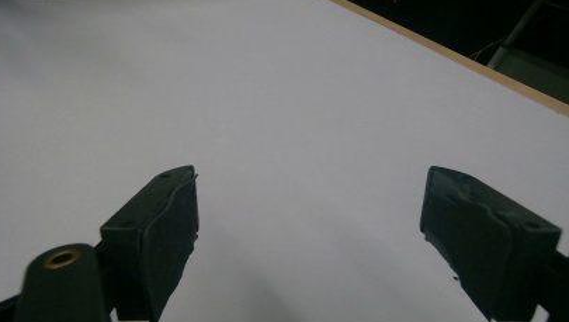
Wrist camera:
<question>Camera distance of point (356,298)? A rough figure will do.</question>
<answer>0.14 m.</answer>
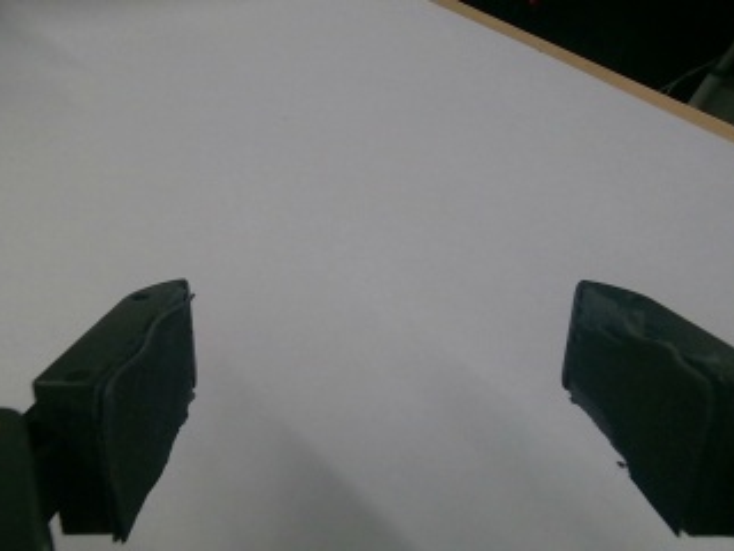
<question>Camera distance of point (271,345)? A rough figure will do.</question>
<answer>0.16 m.</answer>
